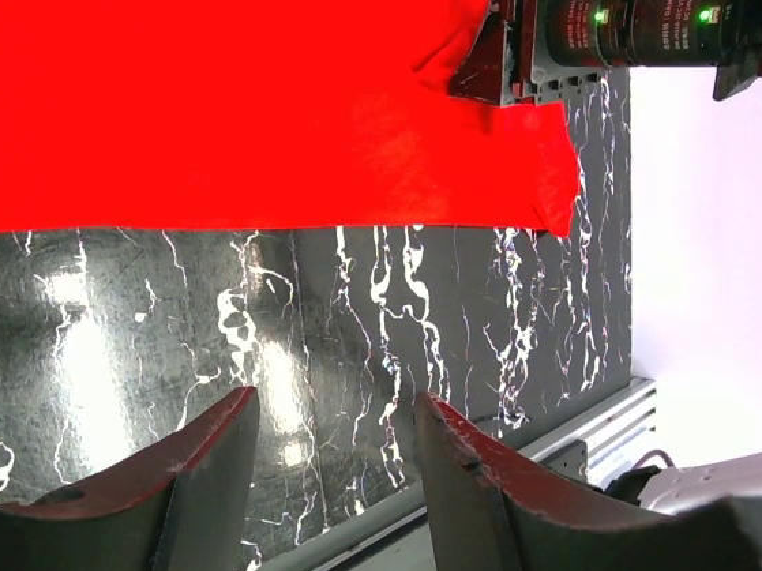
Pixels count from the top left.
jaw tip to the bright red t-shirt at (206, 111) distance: 24.4 centimetres
